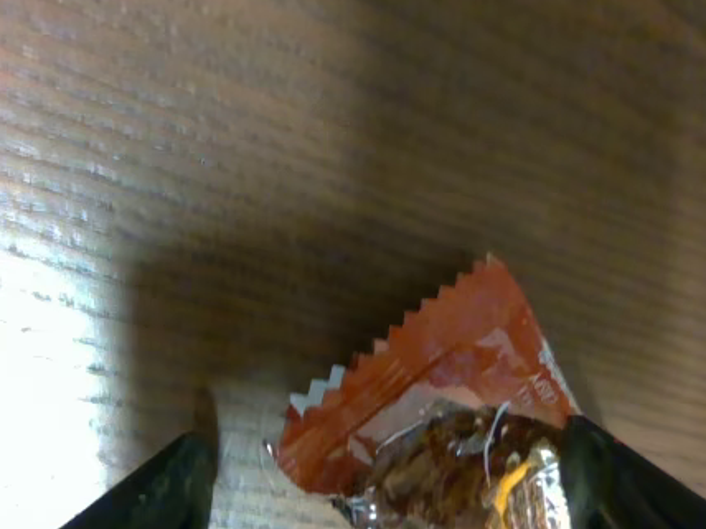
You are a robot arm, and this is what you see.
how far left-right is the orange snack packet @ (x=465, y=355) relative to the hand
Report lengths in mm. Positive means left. -16
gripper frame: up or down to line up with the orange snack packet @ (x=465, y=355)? up
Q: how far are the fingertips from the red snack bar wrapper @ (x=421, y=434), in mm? 13
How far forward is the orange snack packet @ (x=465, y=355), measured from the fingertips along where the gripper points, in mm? 6
